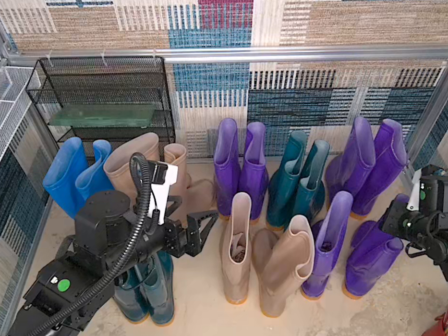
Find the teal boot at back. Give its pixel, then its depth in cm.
(282, 183), 86.5 cm
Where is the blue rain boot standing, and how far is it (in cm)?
(66, 167), 84.2 cm
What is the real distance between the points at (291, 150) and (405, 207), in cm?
32.0
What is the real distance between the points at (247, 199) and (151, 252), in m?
0.299
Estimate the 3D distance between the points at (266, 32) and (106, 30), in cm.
40.5
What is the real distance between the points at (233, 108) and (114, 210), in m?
0.745
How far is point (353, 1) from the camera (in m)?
0.873
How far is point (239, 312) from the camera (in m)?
0.906
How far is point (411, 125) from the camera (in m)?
1.176
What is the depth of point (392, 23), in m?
0.919
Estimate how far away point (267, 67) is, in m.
1.015
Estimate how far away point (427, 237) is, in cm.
55.3
